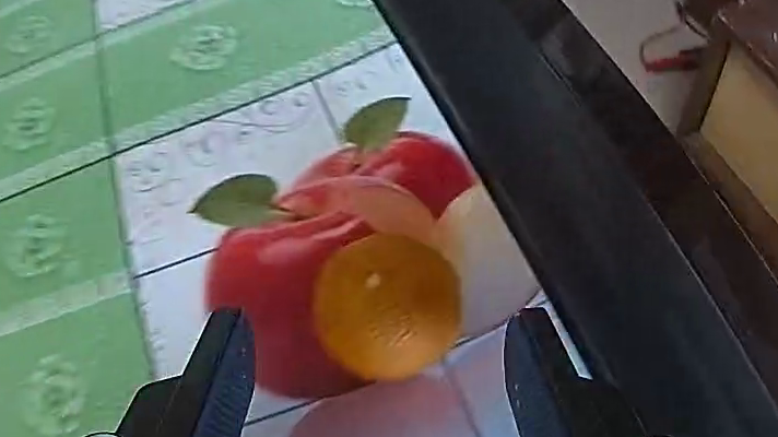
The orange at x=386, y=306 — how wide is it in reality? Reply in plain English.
Looks like 3.1 centimetres.
